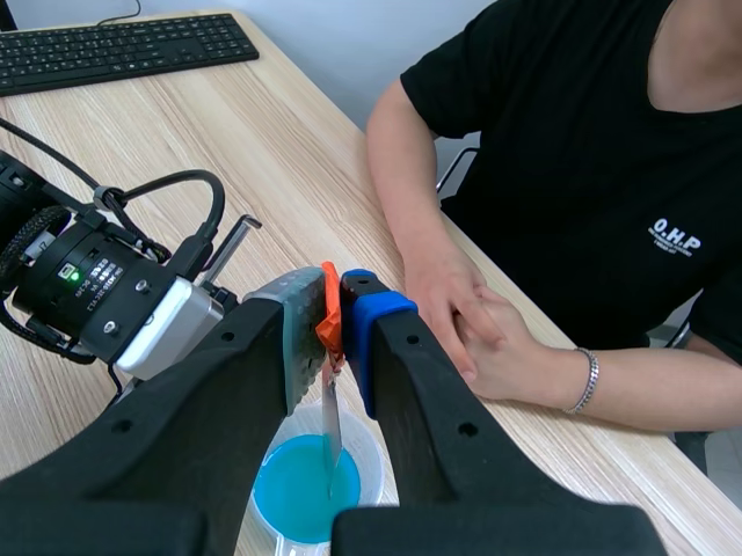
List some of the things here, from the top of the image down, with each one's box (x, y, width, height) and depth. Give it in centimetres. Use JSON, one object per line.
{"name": "black t-shirt", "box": [401, 0, 341, 361], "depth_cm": 50.4}
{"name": "black keyboard", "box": [0, 14, 259, 82], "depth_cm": 58.9}
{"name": "silver chain bracelet", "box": [565, 348, 34, 67], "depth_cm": 43.7}
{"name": "blue liquid", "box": [254, 434, 107, 109], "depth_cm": 35.5}

